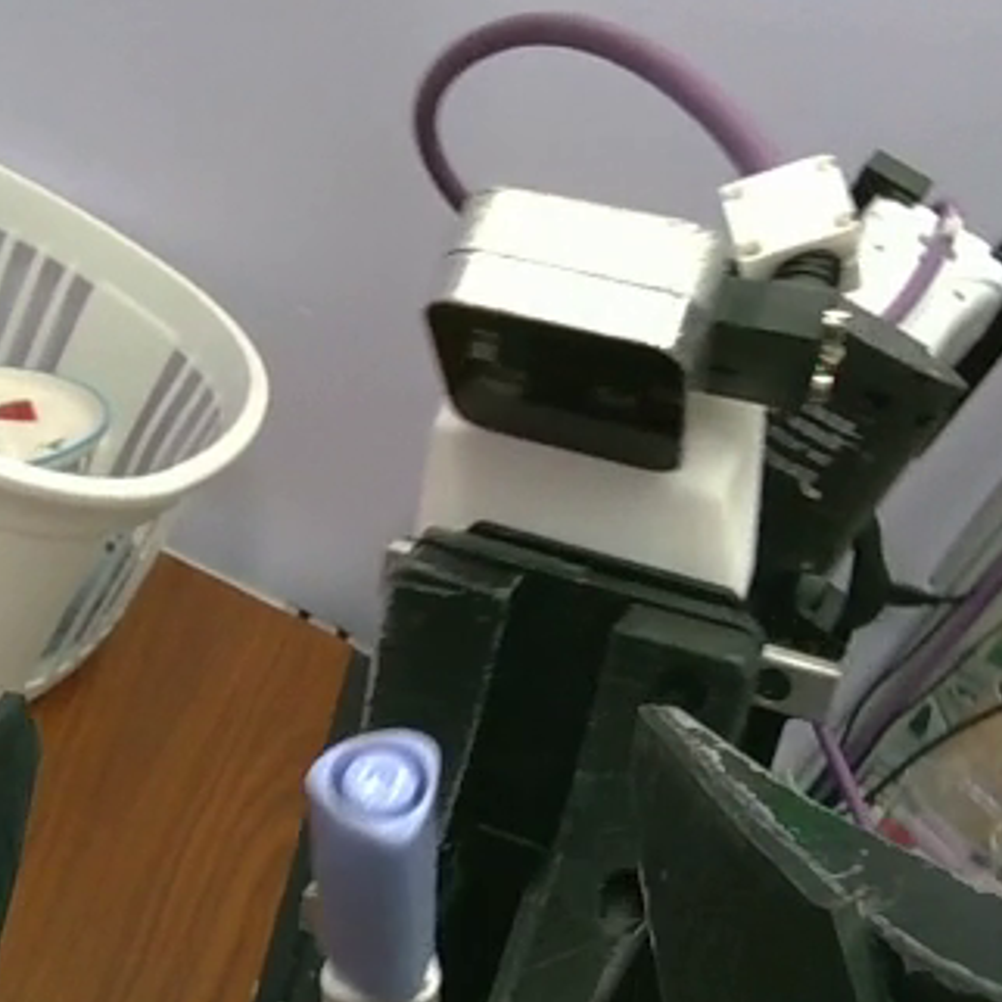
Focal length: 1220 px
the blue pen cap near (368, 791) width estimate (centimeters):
1.2
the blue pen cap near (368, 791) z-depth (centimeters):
11.1
